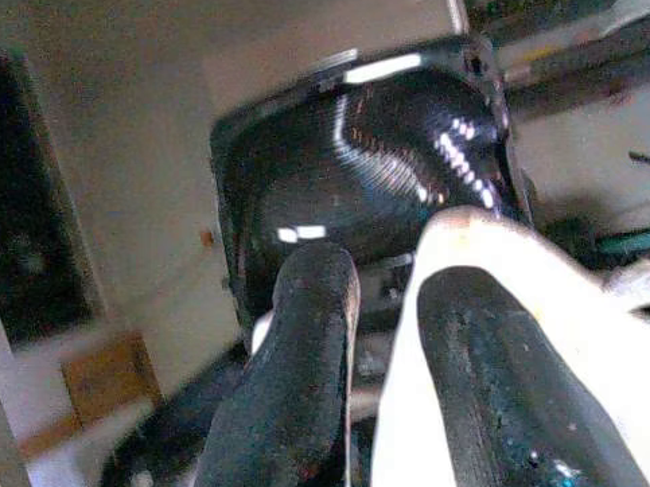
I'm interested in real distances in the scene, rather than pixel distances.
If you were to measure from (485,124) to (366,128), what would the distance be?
0.533 feet

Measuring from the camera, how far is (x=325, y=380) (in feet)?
0.21

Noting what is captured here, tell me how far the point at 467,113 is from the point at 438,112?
0.131ft

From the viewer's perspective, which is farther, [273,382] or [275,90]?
[275,90]

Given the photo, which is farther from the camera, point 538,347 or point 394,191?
point 394,191

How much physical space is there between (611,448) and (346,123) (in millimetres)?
749

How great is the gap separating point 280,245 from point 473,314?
0.75 m

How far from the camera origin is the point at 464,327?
76 mm

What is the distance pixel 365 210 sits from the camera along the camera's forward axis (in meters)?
0.77

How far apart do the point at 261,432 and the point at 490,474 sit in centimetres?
2.6

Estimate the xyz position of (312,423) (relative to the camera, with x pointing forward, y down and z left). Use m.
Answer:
(0.060, 0.020, 0.001)

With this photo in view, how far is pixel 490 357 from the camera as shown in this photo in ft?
0.23

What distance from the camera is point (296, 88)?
81.3 centimetres

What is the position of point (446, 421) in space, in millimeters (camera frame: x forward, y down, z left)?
(69, 23, -16)

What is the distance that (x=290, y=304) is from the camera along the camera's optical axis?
0.268ft

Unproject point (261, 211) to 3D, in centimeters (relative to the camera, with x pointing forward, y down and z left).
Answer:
(83.6, -4.8, 9.5)

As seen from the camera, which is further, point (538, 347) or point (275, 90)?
point (275, 90)

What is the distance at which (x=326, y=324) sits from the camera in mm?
75

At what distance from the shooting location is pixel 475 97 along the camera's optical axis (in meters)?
0.73

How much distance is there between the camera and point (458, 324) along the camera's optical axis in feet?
0.25
